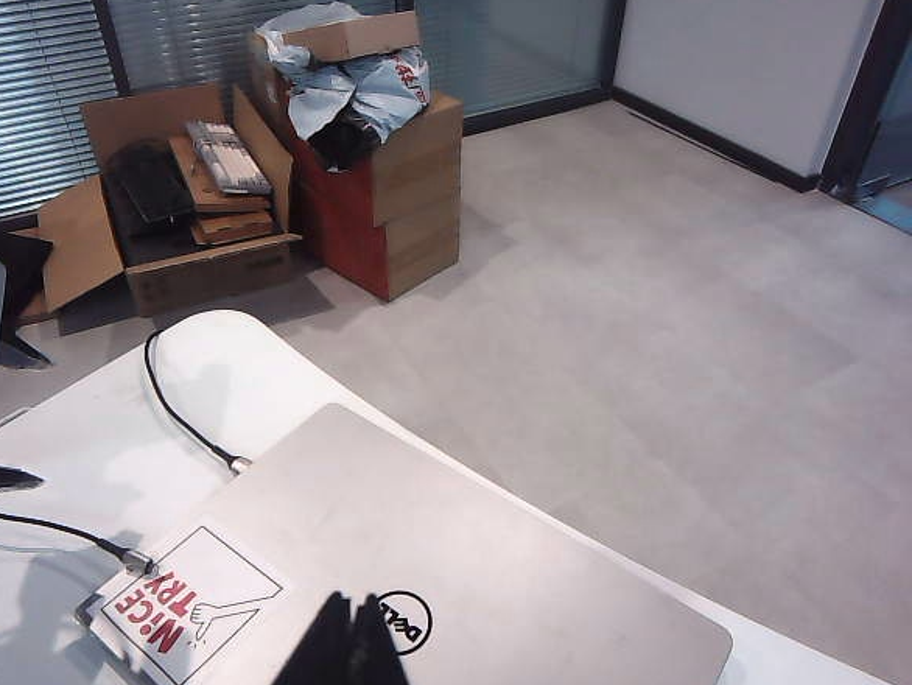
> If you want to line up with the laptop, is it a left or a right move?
I'd say right.
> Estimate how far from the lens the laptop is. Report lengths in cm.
Looks like 41.9 cm.
